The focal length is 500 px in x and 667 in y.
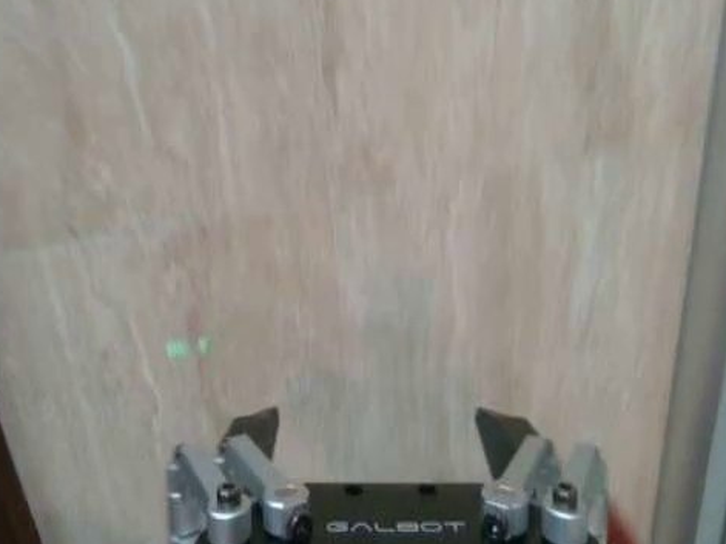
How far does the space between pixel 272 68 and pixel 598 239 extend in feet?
0.839

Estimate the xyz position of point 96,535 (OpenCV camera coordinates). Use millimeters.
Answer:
(-218, 162, 406)

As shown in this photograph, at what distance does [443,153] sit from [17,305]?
0.308 meters

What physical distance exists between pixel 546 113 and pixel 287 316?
21.3 cm

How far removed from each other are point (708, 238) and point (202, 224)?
36.8 centimetres

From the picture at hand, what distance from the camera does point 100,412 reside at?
1.233 feet

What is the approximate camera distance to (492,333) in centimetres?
39.3

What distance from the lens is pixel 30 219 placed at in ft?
1.078

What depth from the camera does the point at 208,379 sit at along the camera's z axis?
37.7 centimetres

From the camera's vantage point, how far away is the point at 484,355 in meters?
0.398

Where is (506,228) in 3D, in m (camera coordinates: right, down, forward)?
(0.105, -0.024, 0.368)

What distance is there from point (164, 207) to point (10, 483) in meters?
0.210

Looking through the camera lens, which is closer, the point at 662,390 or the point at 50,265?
the point at 50,265

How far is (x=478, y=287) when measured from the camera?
38.0 centimetres

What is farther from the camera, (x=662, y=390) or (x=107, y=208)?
(x=662, y=390)

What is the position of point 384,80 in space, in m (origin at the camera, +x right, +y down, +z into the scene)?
(0.015, -0.094, 0.329)

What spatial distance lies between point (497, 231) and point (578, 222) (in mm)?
62

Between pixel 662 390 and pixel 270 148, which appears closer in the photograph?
pixel 270 148

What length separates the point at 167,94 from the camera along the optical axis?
0.315 meters

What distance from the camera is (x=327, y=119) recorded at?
332 millimetres

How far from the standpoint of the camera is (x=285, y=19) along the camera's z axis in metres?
0.311
